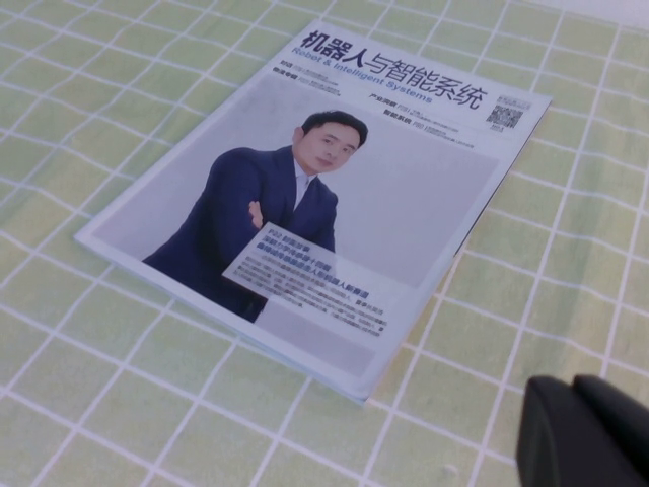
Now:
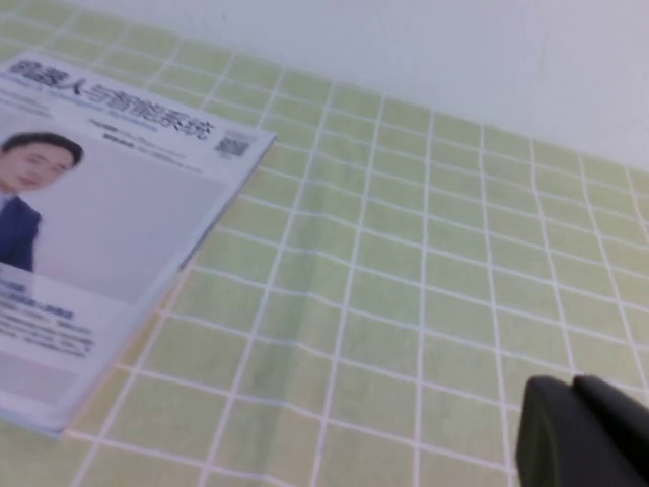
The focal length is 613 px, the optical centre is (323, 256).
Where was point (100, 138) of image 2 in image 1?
[382, 114]
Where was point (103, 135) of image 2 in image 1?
[384, 111]
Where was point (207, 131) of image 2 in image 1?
[479, 99]
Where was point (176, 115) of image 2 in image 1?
[450, 82]
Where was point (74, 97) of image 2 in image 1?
[358, 70]
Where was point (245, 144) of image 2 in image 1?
[518, 112]
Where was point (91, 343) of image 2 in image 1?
[384, 323]
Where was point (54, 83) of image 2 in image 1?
[340, 56]
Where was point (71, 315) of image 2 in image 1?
[366, 295]
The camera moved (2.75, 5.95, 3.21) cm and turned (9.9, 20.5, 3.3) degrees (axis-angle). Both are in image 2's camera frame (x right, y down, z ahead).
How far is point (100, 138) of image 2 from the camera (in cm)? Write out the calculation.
In image 1: (382, 114)
Lens distortion: small
Corrected for the turn = (382, 114) rotated by (-9.9, -20.5, -3.3) degrees = (154, 224)
Disparity in y = 224 - 138 = 86 px
Pixels from centre = 224 - 256 = -32 px
Depth = (focal length · move down - pixels from centre · move ahead) / disparity = (613 · 5.95 - (-32) · 3.21) / 86 = (3647.35 - (-102.72)) / 86 = 3750.07 / 86 = 43.6 cm
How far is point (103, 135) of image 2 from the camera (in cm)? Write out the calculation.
In image 1: (384, 111)
Lens distortion: small
Corrected for the turn = (384, 111) rotated by (-9.9, -20.5, -3.3) degrees = (156, 221)
Disparity in y = 221 - 135 = 86 px
Pixels from centre = 221 - 256 = -35 px
Depth = (focal length · move down - pixels from centre · move ahead) / disparity = (613 · 5.95 - (-35) · 3.21) / 86 = (3647.35 - (-112.35)) / 86 = 3759.7 / 86 = 43.7 cm
